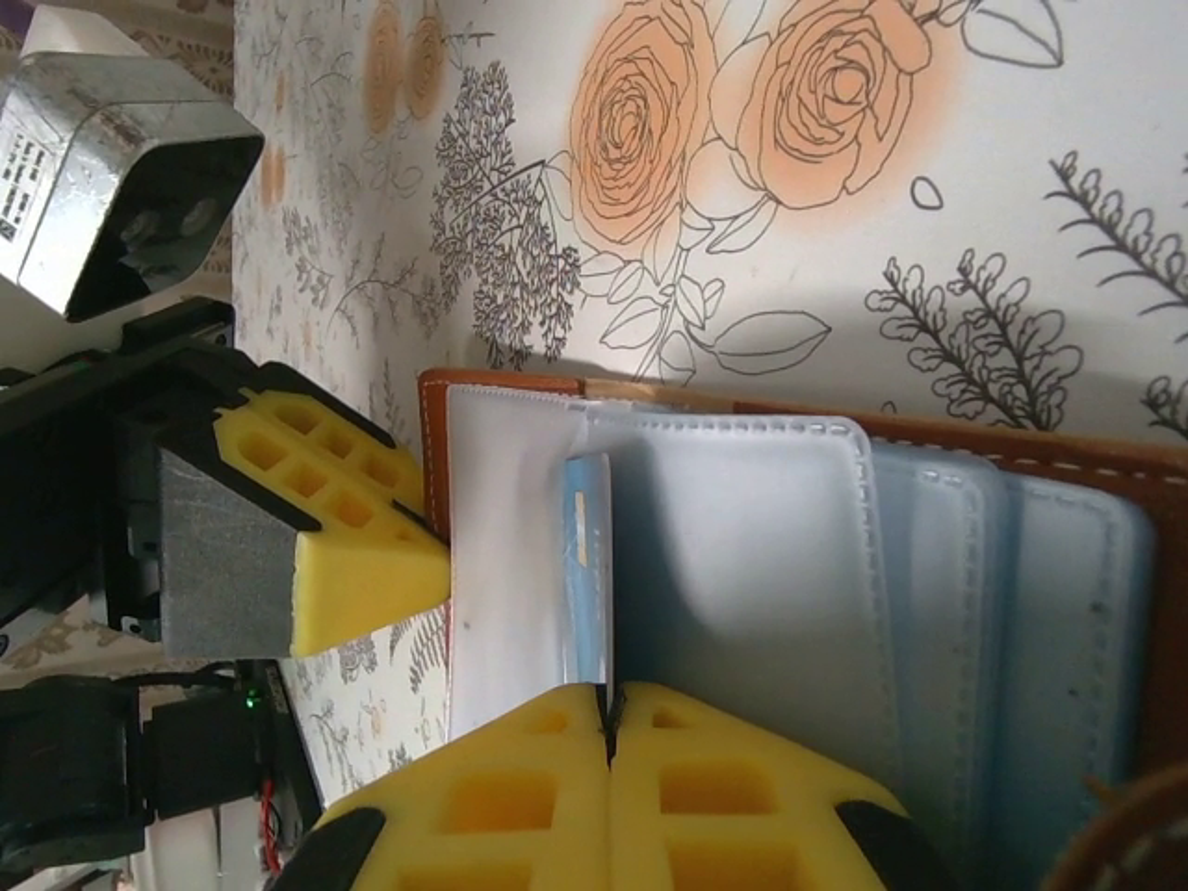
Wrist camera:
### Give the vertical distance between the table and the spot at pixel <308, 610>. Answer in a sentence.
It's 0.041 metres up.

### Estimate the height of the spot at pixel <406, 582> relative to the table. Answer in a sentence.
It's 0.019 metres up.

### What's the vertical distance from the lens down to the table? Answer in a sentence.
The camera is at 0.073 metres.

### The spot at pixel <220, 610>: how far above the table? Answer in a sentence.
Its height is 0.057 metres.

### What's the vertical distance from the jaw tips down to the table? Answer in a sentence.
The drop is 0.022 metres.

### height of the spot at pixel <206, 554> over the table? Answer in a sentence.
Its height is 0.059 metres.

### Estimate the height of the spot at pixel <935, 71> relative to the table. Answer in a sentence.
Its height is 0.000 metres.

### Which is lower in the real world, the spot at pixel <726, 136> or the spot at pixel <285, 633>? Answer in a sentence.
The spot at pixel <726, 136> is lower.

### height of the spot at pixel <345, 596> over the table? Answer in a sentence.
Its height is 0.033 metres.

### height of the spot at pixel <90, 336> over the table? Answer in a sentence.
It's 0.079 metres up.

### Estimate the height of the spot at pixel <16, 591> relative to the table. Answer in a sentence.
It's 0.093 metres up.

